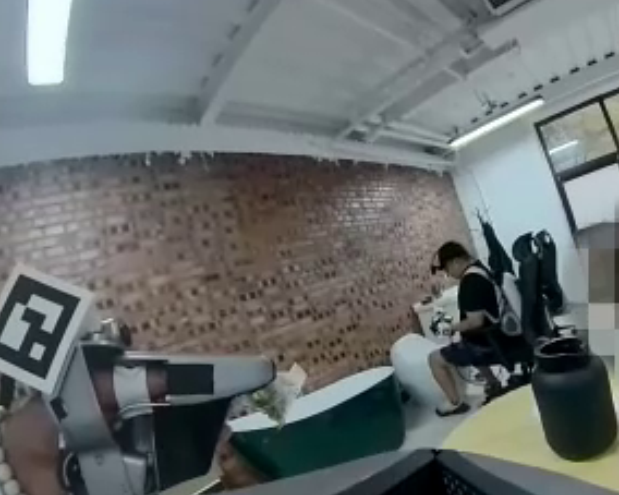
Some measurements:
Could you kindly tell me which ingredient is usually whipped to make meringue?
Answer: Egg whites
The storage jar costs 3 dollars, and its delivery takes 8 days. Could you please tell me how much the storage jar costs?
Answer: 3 dollars
Which would the camera see as farther away: point column 293, row 223 or the spot located at column 574, row 400?
Answer: point column 293, row 223
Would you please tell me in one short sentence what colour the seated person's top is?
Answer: The seated person's top is black.
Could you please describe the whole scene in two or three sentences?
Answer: The photo shows an indoor space with a brick wall, a white ceiling with beams, and bright strip lights. A person wearing a cap sits near the far end of the wall, close to a green tub-like object with a white interior. In the foreground there are a grey gripper device with a black-and-white square marker and a dark container on a yellow surface.
what depth is point column 219, row 66 at
No need to be exact. Spell it out.
Answer: two hundred thirty-nine centimetres
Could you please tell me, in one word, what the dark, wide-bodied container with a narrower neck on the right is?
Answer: Jar
